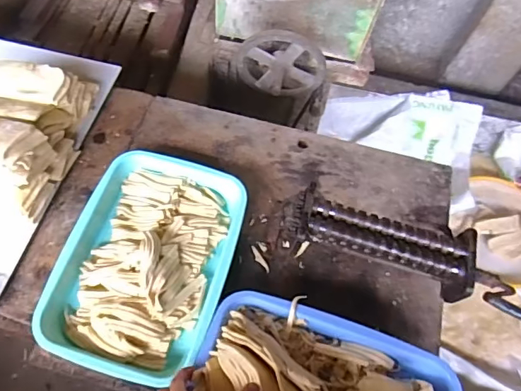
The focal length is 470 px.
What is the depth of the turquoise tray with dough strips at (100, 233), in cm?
67.4
